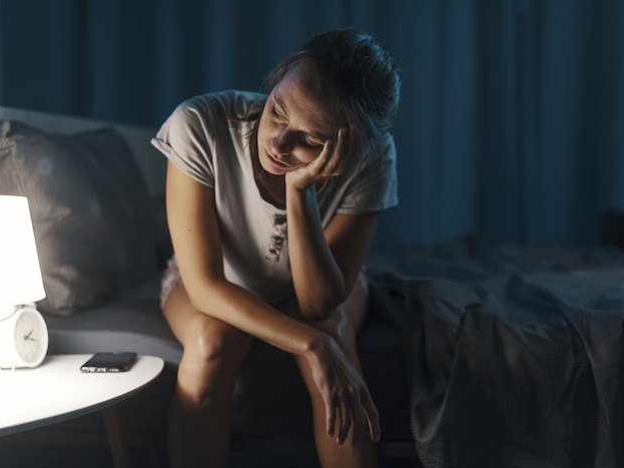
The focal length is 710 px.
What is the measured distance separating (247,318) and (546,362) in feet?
1.87

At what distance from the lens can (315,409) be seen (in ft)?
4.01

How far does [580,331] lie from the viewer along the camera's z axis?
1.35 meters

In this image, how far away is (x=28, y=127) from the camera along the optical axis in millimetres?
1618

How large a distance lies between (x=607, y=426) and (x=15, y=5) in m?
2.30

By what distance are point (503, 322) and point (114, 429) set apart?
756 mm

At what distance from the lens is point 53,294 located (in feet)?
4.90

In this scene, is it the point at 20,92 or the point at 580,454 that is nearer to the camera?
the point at 580,454

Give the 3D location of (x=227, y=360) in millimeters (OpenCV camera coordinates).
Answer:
(-147, 220, 1231)

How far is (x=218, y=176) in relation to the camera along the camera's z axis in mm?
1342

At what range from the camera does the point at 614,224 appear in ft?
9.80

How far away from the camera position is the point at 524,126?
347cm

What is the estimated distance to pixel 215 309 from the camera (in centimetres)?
124

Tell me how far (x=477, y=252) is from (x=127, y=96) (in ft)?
6.26

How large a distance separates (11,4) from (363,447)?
6.80 feet

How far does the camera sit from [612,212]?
10.1 ft

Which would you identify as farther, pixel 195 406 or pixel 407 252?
pixel 407 252

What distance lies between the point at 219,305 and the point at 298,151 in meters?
0.30

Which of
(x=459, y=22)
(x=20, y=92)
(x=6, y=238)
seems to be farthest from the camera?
(x=459, y=22)

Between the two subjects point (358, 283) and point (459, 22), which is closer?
point (358, 283)

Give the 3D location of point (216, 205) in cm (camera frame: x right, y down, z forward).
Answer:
(-18, -5, 136)

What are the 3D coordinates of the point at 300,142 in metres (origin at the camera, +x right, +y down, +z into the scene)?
(-0.02, -0.15, 1.16)

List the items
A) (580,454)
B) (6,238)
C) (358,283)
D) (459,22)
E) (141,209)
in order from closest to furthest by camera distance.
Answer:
(6,238)
(580,454)
(358,283)
(141,209)
(459,22)
